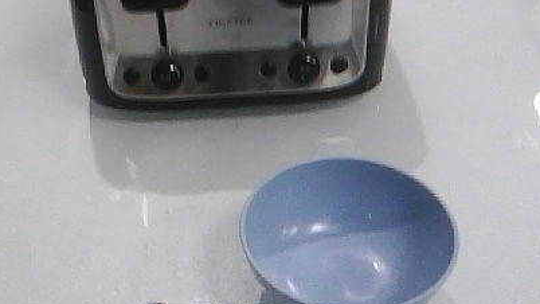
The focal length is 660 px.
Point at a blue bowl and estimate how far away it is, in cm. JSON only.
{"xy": [347, 236], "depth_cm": 47.7}
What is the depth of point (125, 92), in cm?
56.8
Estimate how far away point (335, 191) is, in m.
0.473
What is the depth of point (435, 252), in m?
0.418
